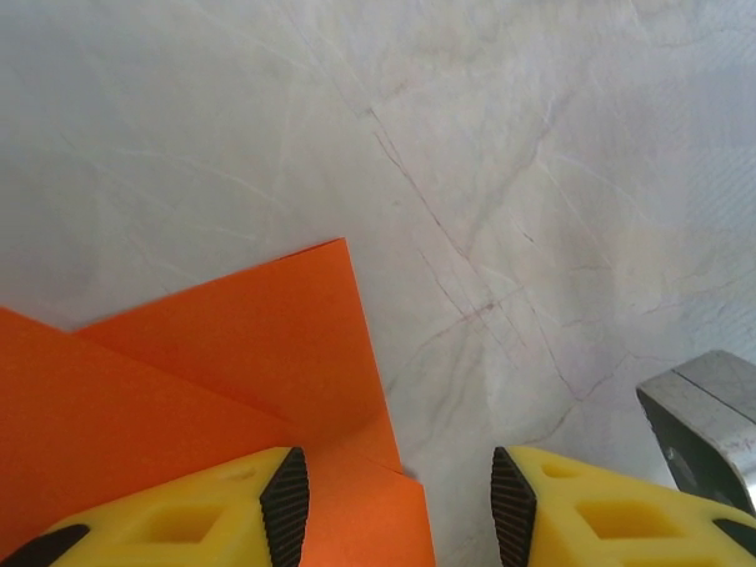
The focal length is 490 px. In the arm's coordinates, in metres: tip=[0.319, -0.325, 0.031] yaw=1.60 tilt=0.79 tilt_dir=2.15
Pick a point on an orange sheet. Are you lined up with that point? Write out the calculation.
Orange sheet: at (270, 335)
Spot straight below the gripper: (355, 450)
Error right in the image ≈ -0.019 m
Error up in the image ≈ 0.027 m
Image right, in the arm's axes = (cos(yaw), sin(yaw)) = (cos(1.60), sin(1.60)) = (-0.029, 1.000)
Image up, in the arm's axes = (-sin(yaw), cos(yaw)) = (-1.000, -0.029)
Move = error right * image right + error up * image up = -0.019 * (-0.029, 1.000) + 0.027 * (-1.000, -0.029) = (-0.026, -0.020) m
Target = tip + move = (0.319, -0.325) + (-0.026, -0.020) = (0.293, -0.345) m
Length of the move = sqrt((-0.026)^2 + (-0.020)^2) = 0.033 m
Lined up (within 0.02 m)? 0.033 >= 0.02, so no
